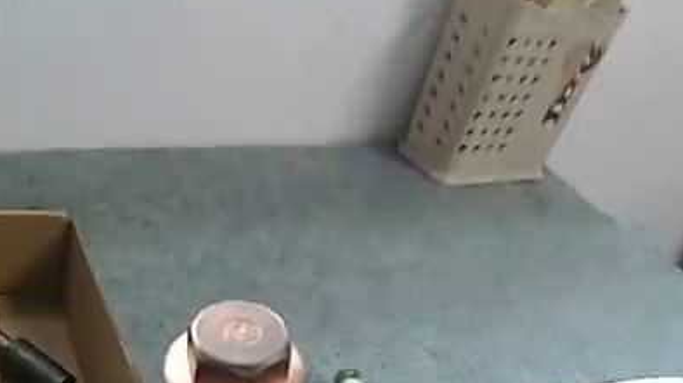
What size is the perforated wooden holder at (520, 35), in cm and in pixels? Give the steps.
Real span ~ 15.8 cm
Edges: (479, 183), (537, 5)
Span in the image = sqrt((537 - 479)**2 + (183 - 5)**2) = 187 px
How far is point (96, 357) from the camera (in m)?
0.370
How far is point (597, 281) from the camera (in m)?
0.604
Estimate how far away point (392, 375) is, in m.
0.450
